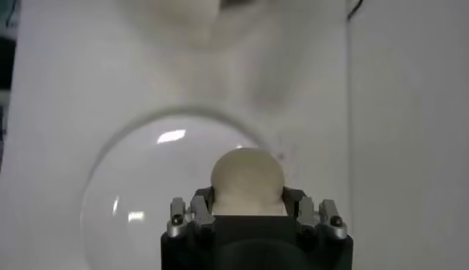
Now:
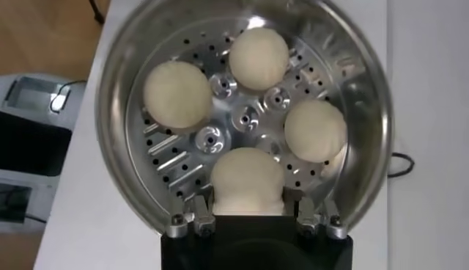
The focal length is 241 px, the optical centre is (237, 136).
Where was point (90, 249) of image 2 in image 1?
[66, 84]
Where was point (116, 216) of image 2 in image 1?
[87, 54]
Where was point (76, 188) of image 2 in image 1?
[41, 29]
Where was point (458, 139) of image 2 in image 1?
out of view
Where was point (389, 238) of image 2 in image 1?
[347, 74]
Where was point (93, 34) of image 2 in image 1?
out of view
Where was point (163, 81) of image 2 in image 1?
out of view
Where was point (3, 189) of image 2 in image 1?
out of view
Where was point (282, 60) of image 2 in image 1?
out of view
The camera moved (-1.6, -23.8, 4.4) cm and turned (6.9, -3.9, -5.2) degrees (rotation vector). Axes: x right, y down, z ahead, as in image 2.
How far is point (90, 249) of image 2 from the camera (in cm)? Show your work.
In image 1: (66, 84)
Lens distortion: small
With the camera's turn undone = (66, 84) rotated by (-6.9, 3.9, 5.2) degrees = (97, 102)
Shift in y = 102 - 249 = -147 px
Pixels from centre = 102 - 136 = -34 px
Depth = (focal length * move down - pixels from centre * move ahead) / shift = (241 * (-23.8) - (-34) * 4.4) / (-147) = (-5735.8 - (-149.6)) / (-147) = -5586.2 / (-147) = 38.0 cm
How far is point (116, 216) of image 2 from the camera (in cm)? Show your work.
In image 1: (87, 54)
Lens distortion: small
With the camera's turn undone = (87, 54) rotated by (-6.9, 3.9, 5.2) degrees = (120, 76)
Shift in y = 76 - 216 = -140 px
Pixels from centre = 76 - 136 = -60 px
Depth = (focal length * move down - pixels from centre * move ahead) / shift = (241 * (-23.8) - (-60) * 4.4) / (-140) = (-5735.8 - (-264)) / (-140) = -5471.8 / (-140) = 39.1 cm
